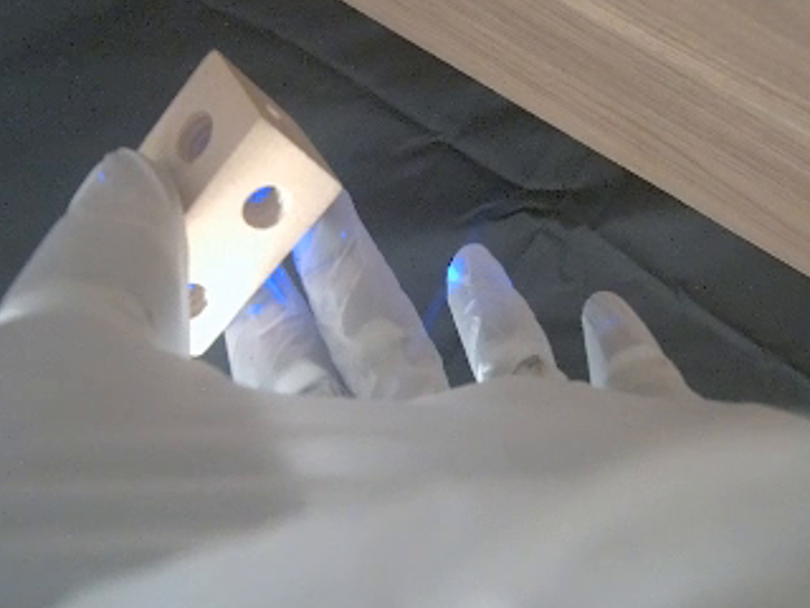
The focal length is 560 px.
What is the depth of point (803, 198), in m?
0.348
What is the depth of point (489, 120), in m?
0.485
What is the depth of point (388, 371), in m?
0.121
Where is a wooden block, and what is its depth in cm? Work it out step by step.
Position in the image: (239, 196)
Edges: (139, 147), (276, 262)
Size in the image = sqrt((276 - 139)^2 + (262 - 147)^2) = 179 px
Real size ≈ 3.8 cm
Distance from the camera = focal length * real size / size in the image = 560 * 3.8 / 179 = 11.9 cm
